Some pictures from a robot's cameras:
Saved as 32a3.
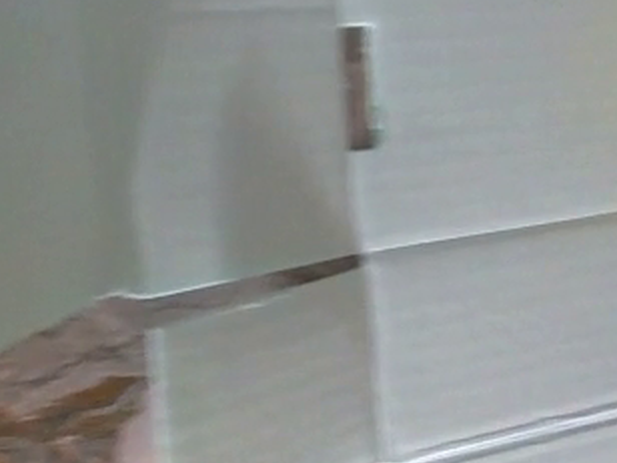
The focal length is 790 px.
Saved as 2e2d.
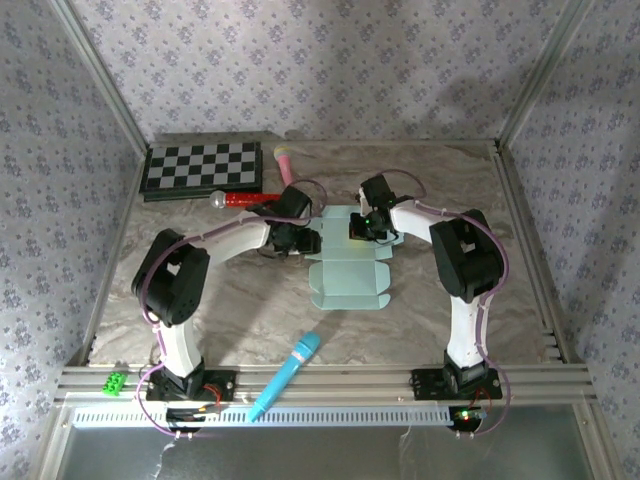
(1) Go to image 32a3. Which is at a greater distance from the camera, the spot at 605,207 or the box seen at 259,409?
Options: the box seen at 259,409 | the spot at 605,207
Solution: the spot at 605,207
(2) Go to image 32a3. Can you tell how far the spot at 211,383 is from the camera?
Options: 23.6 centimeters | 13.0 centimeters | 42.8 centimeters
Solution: 13.0 centimeters
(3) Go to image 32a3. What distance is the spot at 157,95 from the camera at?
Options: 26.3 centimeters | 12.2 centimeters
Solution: 12.2 centimeters
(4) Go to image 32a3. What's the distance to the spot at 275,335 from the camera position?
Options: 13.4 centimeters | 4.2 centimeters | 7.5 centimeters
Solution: 13.4 centimeters
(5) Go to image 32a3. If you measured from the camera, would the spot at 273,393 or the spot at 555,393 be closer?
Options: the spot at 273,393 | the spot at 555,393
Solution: the spot at 273,393
